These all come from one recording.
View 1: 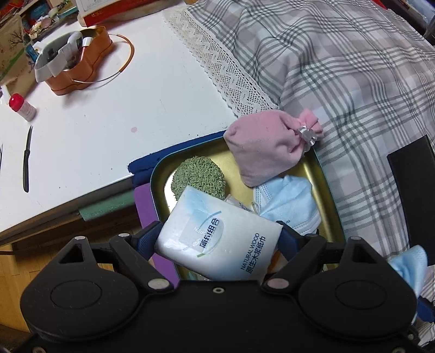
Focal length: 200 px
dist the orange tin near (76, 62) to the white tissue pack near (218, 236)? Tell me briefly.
About 16.3 inches.
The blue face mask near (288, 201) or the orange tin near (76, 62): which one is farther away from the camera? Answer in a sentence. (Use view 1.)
My answer is the orange tin.
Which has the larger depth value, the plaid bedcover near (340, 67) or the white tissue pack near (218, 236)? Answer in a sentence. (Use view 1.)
The more distant is the plaid bedcover.
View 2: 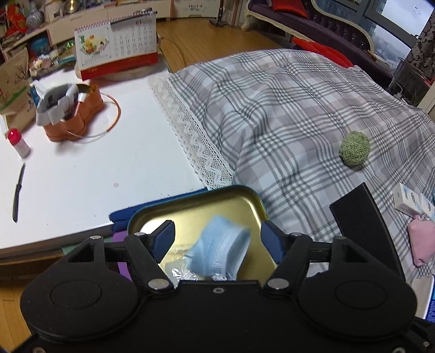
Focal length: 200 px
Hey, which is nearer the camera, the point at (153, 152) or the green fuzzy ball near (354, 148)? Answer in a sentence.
The green fuzzy ball near (354, 148) sits closer.
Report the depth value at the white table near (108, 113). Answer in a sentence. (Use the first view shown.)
Its depth is about 11.7 inches.
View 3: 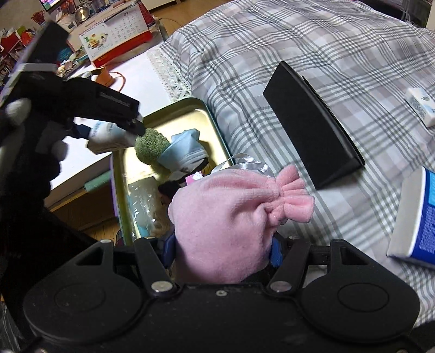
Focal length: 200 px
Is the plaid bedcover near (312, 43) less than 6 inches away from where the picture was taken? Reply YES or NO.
NO
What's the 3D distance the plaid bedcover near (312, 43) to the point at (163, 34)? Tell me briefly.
approx 27.5 inches
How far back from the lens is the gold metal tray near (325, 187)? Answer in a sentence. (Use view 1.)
It's about 8.9 inches away.
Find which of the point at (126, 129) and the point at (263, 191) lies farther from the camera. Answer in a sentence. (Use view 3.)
The point at (126, 129) is deeper.
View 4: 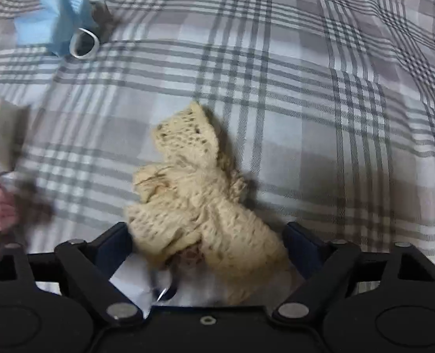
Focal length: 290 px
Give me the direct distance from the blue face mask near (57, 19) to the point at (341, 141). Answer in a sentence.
It comes to 8.1 inches.
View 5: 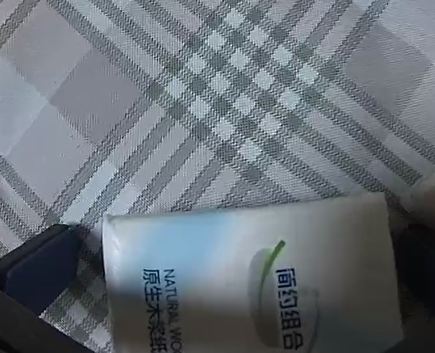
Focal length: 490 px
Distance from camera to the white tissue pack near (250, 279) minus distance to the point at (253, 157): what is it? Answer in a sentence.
I'd say -1.4 inches.
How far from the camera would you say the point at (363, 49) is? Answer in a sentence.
It's 5.9 inches away.
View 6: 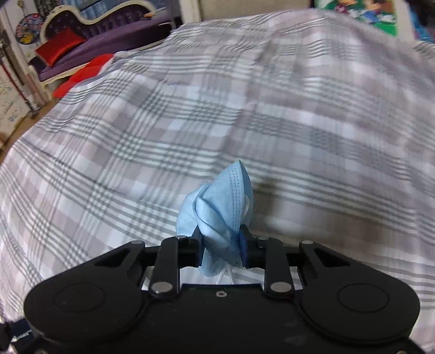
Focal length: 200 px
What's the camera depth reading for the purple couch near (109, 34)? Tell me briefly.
38.1 inches, roughly.
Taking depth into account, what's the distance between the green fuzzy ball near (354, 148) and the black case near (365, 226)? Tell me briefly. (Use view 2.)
Roughly 5.4 inches.
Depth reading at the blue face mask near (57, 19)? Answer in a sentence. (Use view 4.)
It's about 6.1 inches away.
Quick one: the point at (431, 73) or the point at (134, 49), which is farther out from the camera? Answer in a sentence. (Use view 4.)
It would be the point at (431, 73).
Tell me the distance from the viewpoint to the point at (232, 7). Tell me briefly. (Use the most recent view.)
Around 17.0 inches.
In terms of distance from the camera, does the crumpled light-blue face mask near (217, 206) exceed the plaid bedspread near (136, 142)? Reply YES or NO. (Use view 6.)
NO
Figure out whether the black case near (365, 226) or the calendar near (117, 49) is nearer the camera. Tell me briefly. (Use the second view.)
Going with the black case.
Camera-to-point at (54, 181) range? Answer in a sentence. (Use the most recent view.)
I'd say 8.9 inches.
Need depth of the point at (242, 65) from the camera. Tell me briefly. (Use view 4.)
7.5 inches.
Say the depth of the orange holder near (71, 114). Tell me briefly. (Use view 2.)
13.8 inches.
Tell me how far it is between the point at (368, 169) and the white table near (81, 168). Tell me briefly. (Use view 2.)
Roughly 22.4 inches.
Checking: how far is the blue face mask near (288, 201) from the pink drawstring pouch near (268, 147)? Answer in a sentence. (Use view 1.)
My estimate is 2.3 inches.
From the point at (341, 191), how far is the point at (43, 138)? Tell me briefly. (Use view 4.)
7.6 inches or so.
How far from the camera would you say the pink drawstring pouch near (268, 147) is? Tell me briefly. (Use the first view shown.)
Estimated at 7.5 inches.
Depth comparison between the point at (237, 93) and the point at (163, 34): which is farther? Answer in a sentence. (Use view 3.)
That would be the point at (163, 34).
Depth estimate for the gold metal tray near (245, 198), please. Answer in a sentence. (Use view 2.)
It's roughly 12.6 inches from the lens.
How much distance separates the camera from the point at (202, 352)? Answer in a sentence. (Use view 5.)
The camera is 4.3 inches from the point at (202, 352).
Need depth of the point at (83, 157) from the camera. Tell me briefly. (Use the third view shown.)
Depth: 16.8 inches.
